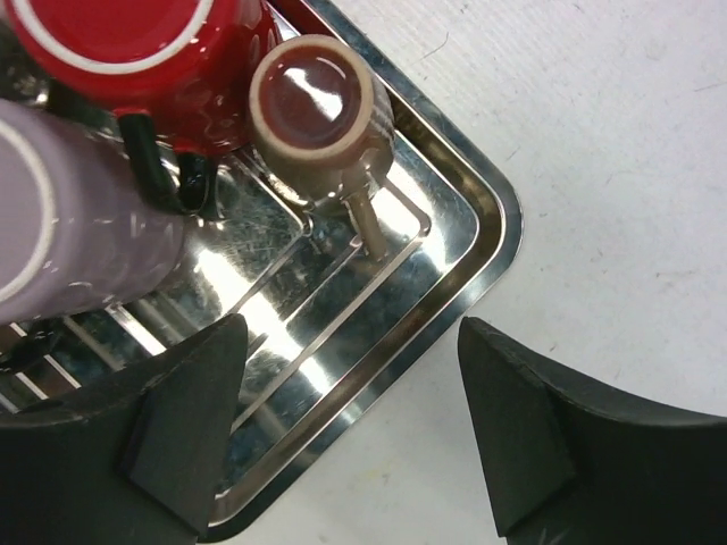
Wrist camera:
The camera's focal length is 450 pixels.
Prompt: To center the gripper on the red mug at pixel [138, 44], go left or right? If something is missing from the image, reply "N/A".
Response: Left

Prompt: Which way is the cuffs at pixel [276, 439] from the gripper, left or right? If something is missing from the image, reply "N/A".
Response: N/A

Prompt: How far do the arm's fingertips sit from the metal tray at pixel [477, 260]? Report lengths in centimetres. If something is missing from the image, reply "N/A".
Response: 10.7 cm

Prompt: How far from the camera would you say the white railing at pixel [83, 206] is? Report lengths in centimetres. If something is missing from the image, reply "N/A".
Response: N/A

